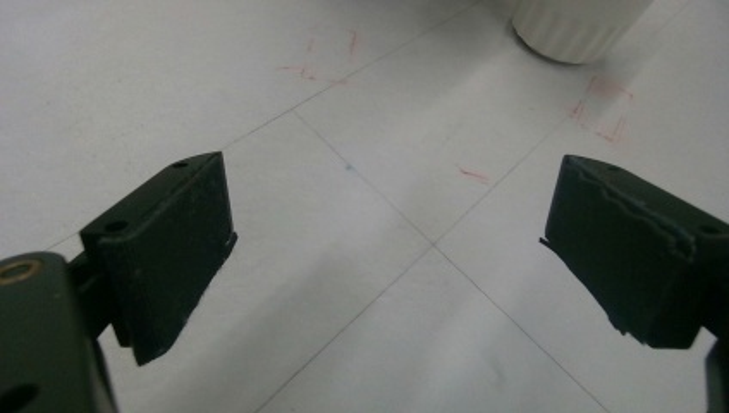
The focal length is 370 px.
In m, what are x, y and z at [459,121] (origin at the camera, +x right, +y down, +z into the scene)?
(0.048, -0.043, 0.188)

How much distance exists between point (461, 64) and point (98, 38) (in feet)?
0.624

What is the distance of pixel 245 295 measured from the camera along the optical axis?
13.3 centimetres

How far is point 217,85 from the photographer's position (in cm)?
18.1

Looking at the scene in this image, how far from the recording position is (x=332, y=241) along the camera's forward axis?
0.148 m

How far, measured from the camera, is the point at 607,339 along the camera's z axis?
0.461ft

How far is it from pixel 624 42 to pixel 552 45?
0.233 feet

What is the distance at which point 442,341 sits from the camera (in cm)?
13.3

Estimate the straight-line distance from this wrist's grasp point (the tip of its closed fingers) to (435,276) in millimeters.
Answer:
55

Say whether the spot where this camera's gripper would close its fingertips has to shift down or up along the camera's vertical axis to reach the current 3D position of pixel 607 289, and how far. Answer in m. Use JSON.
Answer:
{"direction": "down", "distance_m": 0.021}

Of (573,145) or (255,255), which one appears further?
(573,145)

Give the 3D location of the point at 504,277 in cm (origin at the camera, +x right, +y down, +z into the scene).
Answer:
(5.6, 2.8, 14.8)

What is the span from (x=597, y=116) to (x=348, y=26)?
0.147m

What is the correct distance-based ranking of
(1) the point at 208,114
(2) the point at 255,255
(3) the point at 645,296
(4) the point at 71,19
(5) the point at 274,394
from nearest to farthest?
(3) the point at 645,296
(5) the point at 274,394
(2) the point at 255,255
(1) the point at 208,114
(4) the point at 71,19

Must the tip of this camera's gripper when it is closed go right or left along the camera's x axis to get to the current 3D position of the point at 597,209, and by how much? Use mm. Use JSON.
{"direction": "right", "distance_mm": 43}

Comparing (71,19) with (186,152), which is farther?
(71,19)

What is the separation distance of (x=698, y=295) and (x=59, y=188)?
19.5 cm

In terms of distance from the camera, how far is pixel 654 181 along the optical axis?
0.182 metres

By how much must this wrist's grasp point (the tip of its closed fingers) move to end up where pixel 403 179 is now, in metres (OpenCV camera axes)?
(0.012, -0.007, 0.059)

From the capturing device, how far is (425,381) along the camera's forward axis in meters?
0.126

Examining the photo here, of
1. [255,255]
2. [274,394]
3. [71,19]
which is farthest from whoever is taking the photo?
[71,19]

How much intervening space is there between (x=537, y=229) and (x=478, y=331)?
54mm

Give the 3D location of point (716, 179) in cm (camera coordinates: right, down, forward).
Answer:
(17.7, -1.4, 18.6)

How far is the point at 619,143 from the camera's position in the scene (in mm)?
192

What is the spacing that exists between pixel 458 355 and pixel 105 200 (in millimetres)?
146

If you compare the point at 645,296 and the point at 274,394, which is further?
the point at 274,394

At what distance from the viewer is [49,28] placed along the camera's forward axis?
0.187 meters
